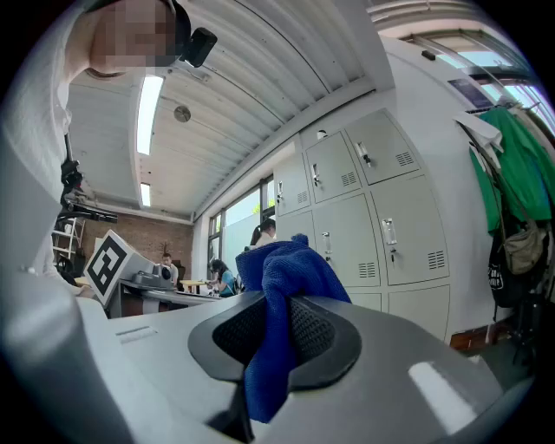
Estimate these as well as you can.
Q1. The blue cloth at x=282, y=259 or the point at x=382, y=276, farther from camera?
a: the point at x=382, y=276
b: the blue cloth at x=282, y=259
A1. a

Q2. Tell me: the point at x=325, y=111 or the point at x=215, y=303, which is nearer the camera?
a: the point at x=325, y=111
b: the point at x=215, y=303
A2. b

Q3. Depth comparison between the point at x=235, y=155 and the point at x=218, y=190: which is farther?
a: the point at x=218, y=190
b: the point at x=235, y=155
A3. a

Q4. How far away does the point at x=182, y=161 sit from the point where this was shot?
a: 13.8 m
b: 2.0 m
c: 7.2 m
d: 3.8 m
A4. b

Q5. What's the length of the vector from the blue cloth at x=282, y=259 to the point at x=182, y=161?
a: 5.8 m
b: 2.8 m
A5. b

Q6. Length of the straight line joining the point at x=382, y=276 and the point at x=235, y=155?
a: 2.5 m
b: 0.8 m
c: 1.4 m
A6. a

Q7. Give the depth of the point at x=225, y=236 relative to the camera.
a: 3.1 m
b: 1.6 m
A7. a

